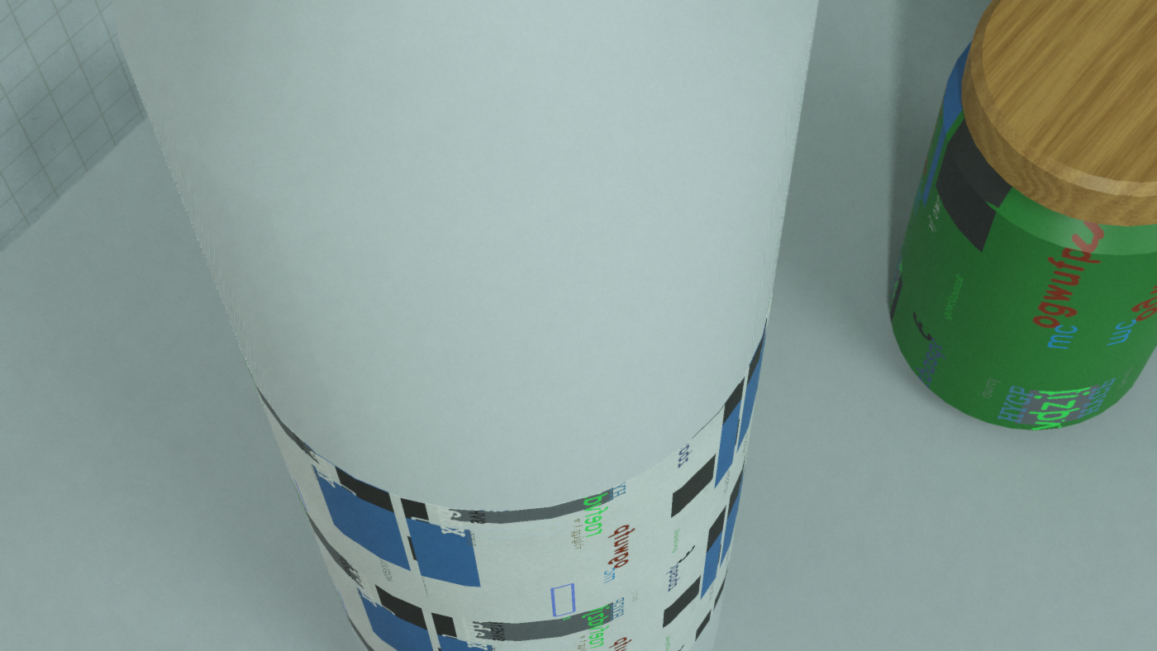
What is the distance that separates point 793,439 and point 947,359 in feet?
0.144

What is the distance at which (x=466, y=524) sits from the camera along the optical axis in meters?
0.271

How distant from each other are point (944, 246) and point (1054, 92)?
0.165 ft

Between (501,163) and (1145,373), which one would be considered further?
(1145,373)

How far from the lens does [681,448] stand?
27.1 centimetres

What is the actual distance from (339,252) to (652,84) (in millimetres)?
41

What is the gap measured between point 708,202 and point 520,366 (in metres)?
0.034

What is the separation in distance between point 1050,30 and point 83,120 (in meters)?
0.577

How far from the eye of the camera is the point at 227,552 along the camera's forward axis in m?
0.429

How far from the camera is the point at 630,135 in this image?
0.195 metres

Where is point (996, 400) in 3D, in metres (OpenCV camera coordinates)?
(0.100, 0.018, 0.425)

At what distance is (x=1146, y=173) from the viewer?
34.6 centimetres

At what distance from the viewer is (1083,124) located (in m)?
0.352

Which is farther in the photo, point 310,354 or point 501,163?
point 310,354

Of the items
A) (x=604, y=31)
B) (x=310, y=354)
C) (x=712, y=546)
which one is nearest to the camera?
(x=604, y=31)

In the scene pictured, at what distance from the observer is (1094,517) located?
1.410 ft

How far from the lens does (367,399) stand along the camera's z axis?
0.239 m

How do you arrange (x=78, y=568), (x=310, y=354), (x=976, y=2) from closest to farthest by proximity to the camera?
(x=310, y=354) < (x=78, y=568) < (x=976, y=2)

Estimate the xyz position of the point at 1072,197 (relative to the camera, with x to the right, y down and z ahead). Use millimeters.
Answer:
(98, -26, 351)

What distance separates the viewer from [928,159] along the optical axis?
39.7 centimetres

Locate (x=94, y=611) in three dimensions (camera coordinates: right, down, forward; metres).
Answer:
(-0.116, 0.068, 0.423)

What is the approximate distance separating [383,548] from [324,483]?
0.018 m

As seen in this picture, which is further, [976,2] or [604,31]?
[976,2]
